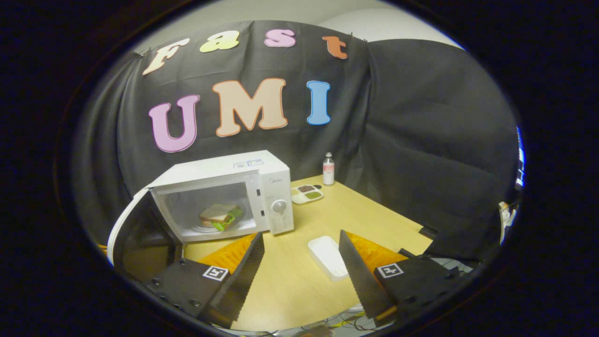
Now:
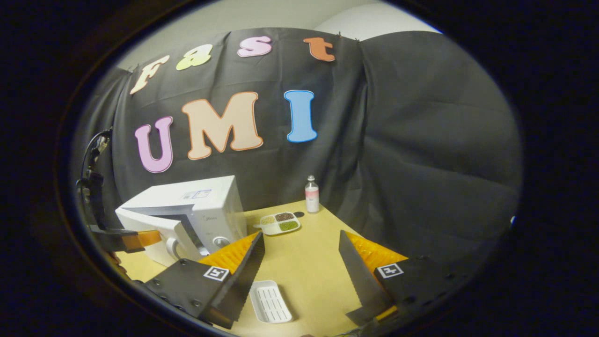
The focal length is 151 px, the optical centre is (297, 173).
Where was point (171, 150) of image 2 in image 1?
[195, 128]
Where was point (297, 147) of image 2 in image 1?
[314, 129]
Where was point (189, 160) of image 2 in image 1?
[214, 138]
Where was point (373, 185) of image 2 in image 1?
[372, 165]
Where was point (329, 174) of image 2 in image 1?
[338, 153]
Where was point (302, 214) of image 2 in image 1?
[320, 186]
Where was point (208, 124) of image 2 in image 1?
[239, 103]
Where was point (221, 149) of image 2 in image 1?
[250, 127]
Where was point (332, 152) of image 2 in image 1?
[341, 135]
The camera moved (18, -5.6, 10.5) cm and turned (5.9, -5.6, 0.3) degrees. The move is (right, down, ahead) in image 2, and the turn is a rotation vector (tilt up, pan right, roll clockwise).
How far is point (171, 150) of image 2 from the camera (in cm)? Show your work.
In image 1: (195, 128)
Lens distortion: too large to triangulate
Depth ~ 52.7 cm
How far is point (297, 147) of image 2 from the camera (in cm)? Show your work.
In image 1: (314, 129)
Lens distortion: too large to triangulate
Depth ~ 74.6 cm
